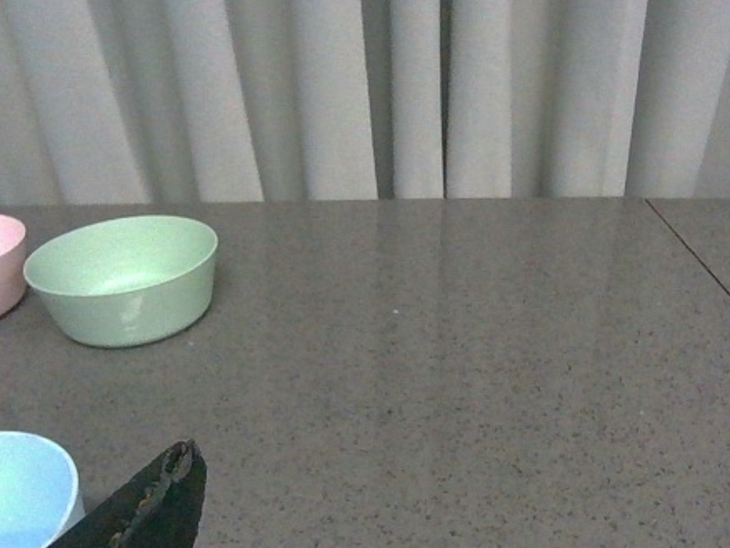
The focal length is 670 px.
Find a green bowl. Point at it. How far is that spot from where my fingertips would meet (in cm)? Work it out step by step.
Where the fingertips would meet: pixel (451, 454), depth ≈ 10.0 cm
Green bowl: pixel (159, 290), depth ≈ 38.9 cm
Ahead = object depth - fingertip depth = 38.9 - 10.0 = 28.9 cm
Right of the fingertips ≈ -14.9 cm
Down from the fingertips ≈ -3.1 cm
Distance = √(ahead² + right² + down²) = √(28.9² + (-14.9)² + (-3.1)²) = 32.7 cm
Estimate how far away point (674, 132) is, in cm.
62.5
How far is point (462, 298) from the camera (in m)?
0.465
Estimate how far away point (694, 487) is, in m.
0.305
